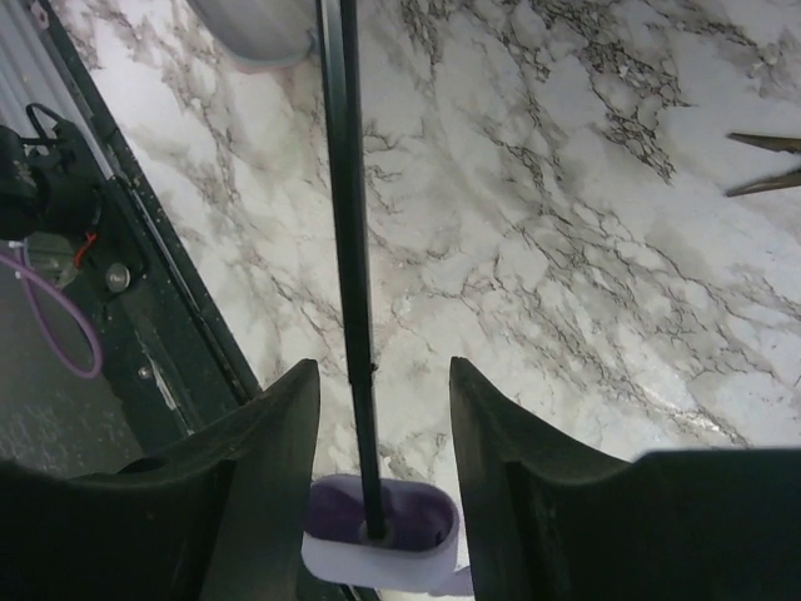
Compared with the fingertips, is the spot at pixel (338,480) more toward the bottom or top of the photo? Bottom.
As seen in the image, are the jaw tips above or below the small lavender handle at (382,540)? Above.
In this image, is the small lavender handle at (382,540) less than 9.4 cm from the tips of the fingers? Yep.
